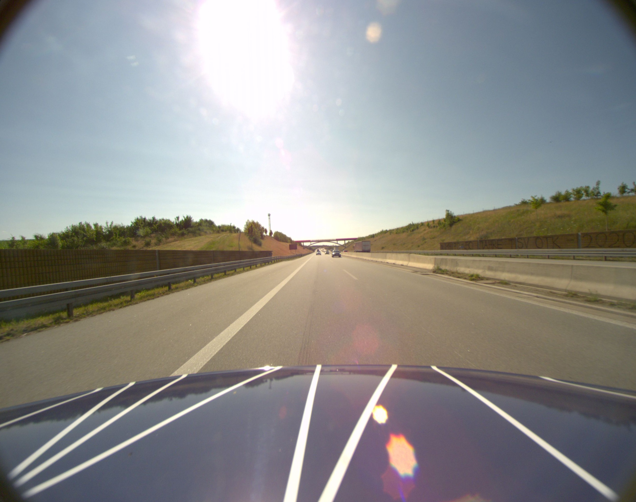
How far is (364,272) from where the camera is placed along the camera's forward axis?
15.2 metres

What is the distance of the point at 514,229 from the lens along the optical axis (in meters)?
34.5

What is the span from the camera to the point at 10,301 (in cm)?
481

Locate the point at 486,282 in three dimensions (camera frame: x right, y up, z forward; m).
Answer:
(6.89, -1.18, 9.19)

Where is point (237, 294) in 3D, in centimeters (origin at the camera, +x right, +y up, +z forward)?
(-330, -165, 903)

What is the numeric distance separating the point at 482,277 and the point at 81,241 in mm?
54834

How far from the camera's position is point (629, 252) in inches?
588

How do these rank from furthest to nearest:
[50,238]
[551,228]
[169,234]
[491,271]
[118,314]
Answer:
[169,234] → [50,238] → [551,228] → [491,271] → [118,314]

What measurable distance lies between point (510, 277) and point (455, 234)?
4744cm

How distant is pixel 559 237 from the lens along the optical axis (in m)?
20.8

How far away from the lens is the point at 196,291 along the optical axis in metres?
10.1

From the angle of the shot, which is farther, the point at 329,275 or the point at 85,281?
the point at 329,275

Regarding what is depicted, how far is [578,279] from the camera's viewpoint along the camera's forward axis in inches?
246

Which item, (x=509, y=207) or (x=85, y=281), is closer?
(x=85, y=281)

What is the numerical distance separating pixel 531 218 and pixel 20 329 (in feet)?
163

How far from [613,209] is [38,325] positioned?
47.4 metres

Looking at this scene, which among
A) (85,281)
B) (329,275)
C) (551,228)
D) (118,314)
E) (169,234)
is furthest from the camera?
(169,234)

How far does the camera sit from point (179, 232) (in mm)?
55366

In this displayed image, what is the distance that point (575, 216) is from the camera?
28.1 meters

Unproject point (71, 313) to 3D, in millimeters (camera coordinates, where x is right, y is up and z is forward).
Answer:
(-6638, -1593, 5972)

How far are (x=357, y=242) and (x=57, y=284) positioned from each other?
235 ft

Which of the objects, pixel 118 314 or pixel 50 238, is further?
pixel 50 238

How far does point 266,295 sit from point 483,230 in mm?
46433
